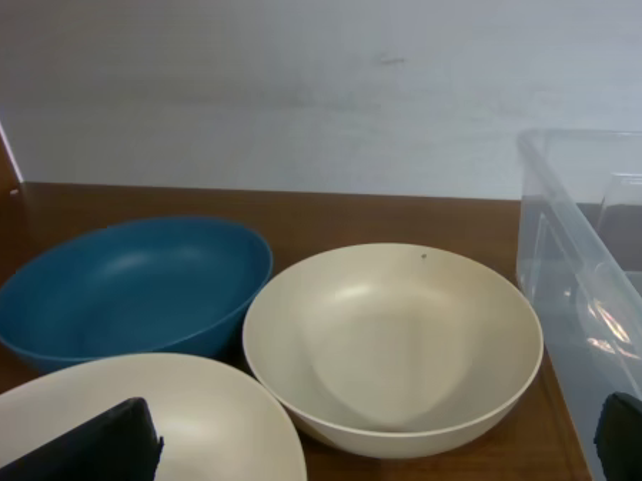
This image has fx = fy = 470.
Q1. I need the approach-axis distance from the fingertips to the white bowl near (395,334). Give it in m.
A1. About 0.237 m

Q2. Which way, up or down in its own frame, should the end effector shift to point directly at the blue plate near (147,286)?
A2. Down

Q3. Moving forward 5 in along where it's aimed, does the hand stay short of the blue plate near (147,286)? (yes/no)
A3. Yes

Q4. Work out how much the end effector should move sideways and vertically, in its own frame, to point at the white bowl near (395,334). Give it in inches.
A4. Right: 0.4 in, down: 5.8 in

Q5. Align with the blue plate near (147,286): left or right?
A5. Left

